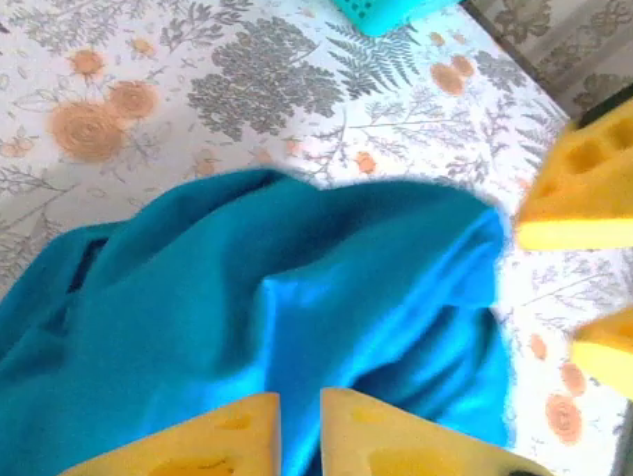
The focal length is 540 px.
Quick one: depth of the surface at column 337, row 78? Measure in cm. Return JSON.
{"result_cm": 47.0}
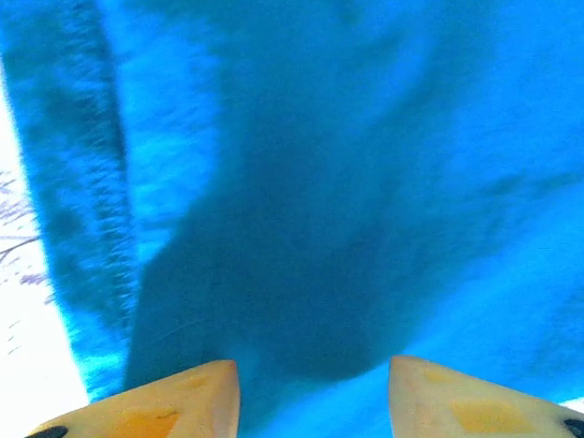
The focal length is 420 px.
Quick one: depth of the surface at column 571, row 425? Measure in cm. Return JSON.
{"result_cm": 5.9}
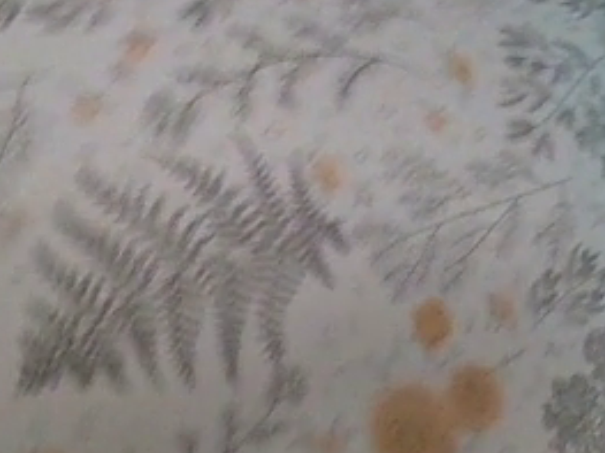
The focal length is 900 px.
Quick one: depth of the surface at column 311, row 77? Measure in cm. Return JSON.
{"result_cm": 42.3}
